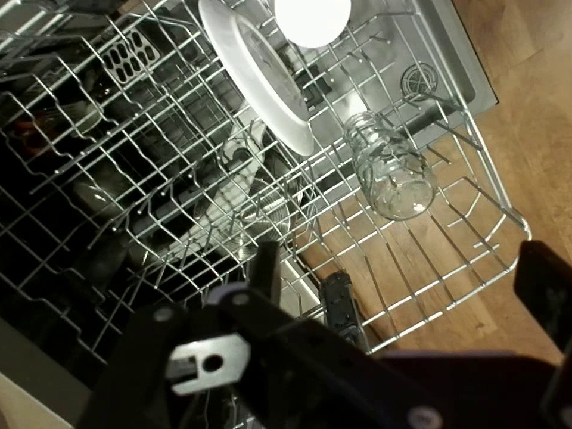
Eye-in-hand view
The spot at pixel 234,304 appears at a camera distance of 0.115 metres.
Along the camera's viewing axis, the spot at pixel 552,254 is 0.138 metres out.
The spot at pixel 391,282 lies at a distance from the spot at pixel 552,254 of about 1.316 metres.
